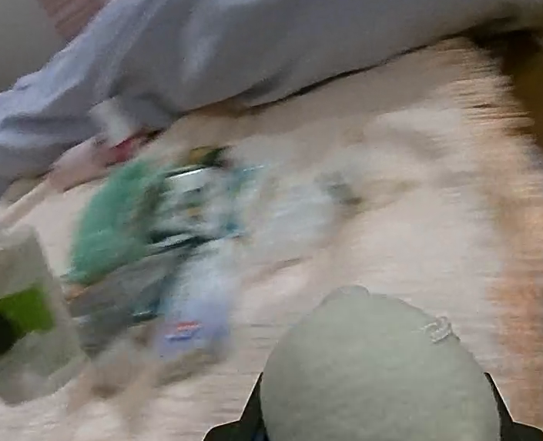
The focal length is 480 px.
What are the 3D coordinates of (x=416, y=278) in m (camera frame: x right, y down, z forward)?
(0.073, 0.029, 0.233)

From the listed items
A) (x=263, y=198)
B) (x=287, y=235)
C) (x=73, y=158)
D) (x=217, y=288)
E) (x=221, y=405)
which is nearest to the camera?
(x=221, y=405)

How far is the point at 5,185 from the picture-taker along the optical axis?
3.047ft

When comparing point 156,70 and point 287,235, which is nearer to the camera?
point 287,235

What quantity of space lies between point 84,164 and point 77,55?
0.180 metres

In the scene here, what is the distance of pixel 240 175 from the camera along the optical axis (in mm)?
394

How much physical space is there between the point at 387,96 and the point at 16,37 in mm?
1897

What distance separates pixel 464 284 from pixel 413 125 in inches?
6.09

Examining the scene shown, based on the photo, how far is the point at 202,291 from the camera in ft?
1.005

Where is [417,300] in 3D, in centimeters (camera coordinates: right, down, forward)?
(7.0, 3.9, 22.0)

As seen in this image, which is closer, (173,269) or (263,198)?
(173,269)

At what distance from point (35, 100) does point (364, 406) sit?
88.8cm

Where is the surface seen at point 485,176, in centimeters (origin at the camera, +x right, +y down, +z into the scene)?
(12.3, -2.7, 25.6)

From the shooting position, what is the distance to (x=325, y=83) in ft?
1.461

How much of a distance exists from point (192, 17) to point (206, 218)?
255mm

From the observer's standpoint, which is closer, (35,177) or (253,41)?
(253,41)

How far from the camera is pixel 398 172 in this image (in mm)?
311

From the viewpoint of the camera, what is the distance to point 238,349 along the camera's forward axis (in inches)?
10.52

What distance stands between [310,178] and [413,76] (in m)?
0.121

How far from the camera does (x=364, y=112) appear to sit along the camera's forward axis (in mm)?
381

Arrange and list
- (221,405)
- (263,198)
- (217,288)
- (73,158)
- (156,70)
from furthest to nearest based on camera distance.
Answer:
1. (73,158)
2. (156,70)
3. (263,198)
4. (217,288)
5. (221,405)

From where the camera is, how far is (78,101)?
681 mm

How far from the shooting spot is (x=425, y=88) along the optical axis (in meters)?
0.351
